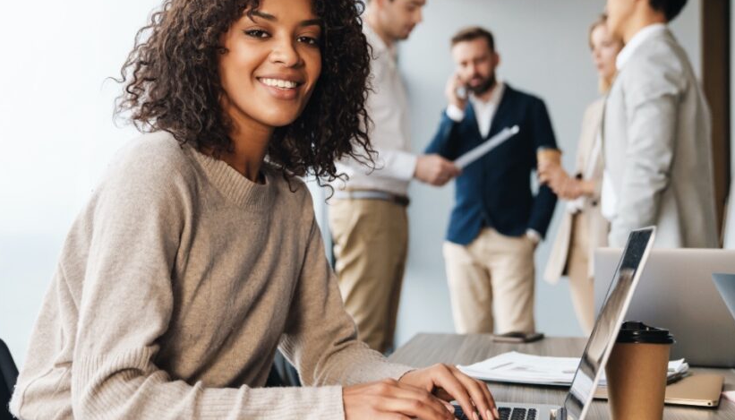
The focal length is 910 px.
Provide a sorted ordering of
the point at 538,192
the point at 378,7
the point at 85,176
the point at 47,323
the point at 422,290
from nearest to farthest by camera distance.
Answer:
the point at 47,323
the point at 85,176
the point at 378,7
the point at 538,192
the point at 422,290

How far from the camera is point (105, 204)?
1109 mm

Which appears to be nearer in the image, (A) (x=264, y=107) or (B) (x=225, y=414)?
(B) (x=225, y=414)

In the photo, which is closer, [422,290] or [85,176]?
[85,176]

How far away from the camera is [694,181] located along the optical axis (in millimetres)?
2647

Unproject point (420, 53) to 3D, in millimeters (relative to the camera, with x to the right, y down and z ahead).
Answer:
(377, -1120, 6490)

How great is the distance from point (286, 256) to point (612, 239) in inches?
60.7

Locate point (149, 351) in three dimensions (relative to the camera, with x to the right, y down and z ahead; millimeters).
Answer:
(-245, 158, 1023)

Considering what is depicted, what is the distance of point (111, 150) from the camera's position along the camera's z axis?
7.03ft

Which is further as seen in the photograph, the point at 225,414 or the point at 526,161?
the point at 526,161

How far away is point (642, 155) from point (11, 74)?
1.71m

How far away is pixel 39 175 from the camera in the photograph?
5.72 ft

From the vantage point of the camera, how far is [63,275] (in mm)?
1206

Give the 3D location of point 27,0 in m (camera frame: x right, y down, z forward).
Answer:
(-0.62, -0.38, 1.66)

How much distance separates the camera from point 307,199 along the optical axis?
149 cm

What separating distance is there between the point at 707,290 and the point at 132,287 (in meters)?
0.99

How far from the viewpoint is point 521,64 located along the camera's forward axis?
21.1 feet

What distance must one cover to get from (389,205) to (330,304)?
1664mm

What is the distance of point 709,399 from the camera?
4.00 ft

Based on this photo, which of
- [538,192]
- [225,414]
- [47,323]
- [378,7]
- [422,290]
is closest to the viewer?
[225,414]

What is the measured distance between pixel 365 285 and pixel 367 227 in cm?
19

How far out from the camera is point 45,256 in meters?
1.84

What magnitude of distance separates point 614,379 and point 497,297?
109 inches
